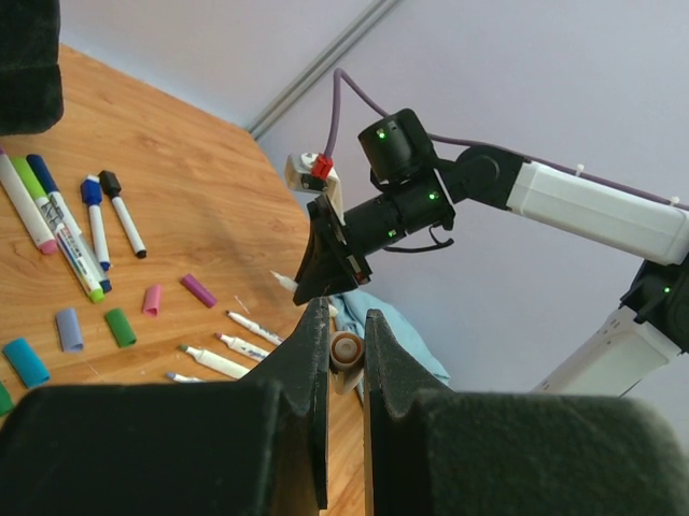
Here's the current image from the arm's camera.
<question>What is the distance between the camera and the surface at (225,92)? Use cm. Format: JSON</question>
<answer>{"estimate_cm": 81.9}</answer>
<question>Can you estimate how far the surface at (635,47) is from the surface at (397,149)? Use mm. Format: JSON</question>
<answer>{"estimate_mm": 574}</answer>
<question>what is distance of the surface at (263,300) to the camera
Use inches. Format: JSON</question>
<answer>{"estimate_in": 20.8}</answer>
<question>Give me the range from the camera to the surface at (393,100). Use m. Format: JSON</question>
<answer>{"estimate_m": 0.867}</answer>
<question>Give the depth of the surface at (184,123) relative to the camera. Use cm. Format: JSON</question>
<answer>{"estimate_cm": 68.1}</answer>
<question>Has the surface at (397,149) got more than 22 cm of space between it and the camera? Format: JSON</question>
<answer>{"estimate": true}</answer>
